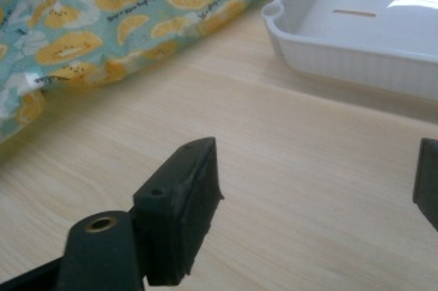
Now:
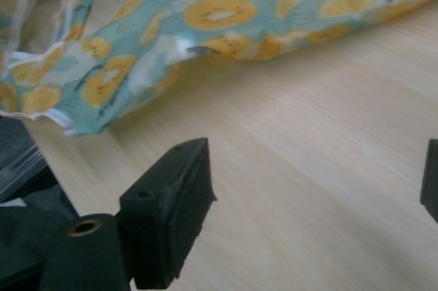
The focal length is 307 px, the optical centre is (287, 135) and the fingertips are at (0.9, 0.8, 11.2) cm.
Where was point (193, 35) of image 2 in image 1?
[41, 69]
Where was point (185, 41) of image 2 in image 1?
[33, 74]
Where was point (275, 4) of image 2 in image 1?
[116, 36]
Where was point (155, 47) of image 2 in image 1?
[7, 84]
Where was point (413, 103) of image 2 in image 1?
[230, 87]
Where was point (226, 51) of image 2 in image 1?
[72, 77]
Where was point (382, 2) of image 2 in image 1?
[198, 19]
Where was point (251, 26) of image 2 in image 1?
[94, 54]
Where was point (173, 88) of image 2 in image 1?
[41, 118]
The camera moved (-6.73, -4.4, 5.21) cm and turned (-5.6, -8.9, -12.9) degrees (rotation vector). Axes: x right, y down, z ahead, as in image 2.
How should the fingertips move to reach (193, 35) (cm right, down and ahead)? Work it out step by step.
Same point in image 1: (41, 69)
Lens distortion: small
Without the rotation = (41, 69) rotated by (5.6, 8.9, 12.9) degrees = (126, 0)
Disparity in x = 126 − 193 = -67 px
Pixels from centre = 126 − 287 = -161 px
Depth = (focal length × move right − pixels from centre × move ahead) / disparity = (307 × (-6.73) − (-161) × 5.21) / (-67) = (-2066.11 − (-838.81)) / (-67) = -1227.3 / (-67) = 18.3 cm
Right of the camera = (x − centre x) × depth / focal length = (193 − 287) × 18.3 / 307 = -5.6 cm
Down from the camera = (y − centre y) × depth / focal length = (35 − 135) × 18.3 / 307 = -6.0 cm
From the fingertips = (right, down, depth) − fingertips = (-5.6, -6.0, 18.3) − (0.9, 0.8, 11.2) = (-6.5, -6.8, 7.1) cm
Would closing now pinch that exact spot? no
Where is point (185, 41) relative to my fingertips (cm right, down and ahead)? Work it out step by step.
Same point in image 1: (33, 74)
Lens distortion: small
Without the rotation = (33, 74) rotated by (5.6, 8.9, 12.9) degrees = (119, 4)
Disparity in x = 119 − 185 = -66 px
Pixels from centre = 119 − 287 = -168 px
Depth = (focal length × move right − pixels from centre × move ahead) / disparity = (307 × (-6.73) − (-168) × 5.21) / (-66) = (-2066.11 − (-875.28)) / (-66) = -1190.83 / (-66) = 18.0 cm
Right of the camera = (x − centre x) × depth / focal length = (185 − 287) × 18.0 / 307 = -6.0 cm
Down from the camera = (y − centre y) × depth / focal length = (41 − 135) × 18.0 / 307 = -5.5 cm
From the fingertips = (right, down, depth) − fingertips = (-6.0, -5.5, 18.0) − (0.9, 0.8, 11.2) = (-6.9, -6.3, 6.8) cm
Would closing now pinch that exact spot? no
